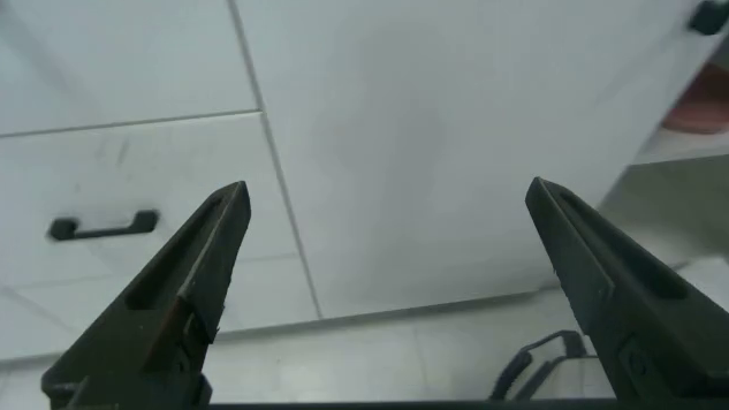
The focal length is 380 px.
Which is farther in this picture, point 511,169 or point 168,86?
point 511,169

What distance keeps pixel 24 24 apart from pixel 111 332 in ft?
0.90

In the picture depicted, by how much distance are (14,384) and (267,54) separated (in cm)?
83.6

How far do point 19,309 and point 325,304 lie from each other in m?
0.42

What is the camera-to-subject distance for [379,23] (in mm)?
269

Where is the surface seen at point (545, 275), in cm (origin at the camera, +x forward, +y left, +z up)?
(68.0, -32.9, -13.0)

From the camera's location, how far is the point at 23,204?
352 millimetres

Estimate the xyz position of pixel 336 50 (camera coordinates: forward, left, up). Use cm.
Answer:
(27.9, 2.1, 11.5)

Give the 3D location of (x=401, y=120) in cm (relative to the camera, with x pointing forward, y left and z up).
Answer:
(34.1, -3.3, 7.6)

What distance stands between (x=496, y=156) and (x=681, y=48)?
0.18 metres

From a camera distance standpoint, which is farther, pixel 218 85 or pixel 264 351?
pixel 264 351

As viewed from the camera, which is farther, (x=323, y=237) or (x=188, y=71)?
(x=323, y=237)

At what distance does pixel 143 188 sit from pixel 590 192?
527 millimetres

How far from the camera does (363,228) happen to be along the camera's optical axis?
1.517 ft

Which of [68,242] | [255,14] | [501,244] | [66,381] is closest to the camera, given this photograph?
[66,381]

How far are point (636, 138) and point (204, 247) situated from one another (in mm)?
486

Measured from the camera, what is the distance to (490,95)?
335 mm

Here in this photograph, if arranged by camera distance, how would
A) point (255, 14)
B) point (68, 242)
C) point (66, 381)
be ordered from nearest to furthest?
1. point (66, 381)
2. point (255, 14)
3. point (68, 242)

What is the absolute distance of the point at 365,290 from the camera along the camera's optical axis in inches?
23.52

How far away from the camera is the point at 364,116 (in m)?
0.33

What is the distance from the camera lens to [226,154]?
0.34 meters

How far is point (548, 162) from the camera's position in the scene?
426 millimetres

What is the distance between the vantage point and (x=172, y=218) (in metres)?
0.39
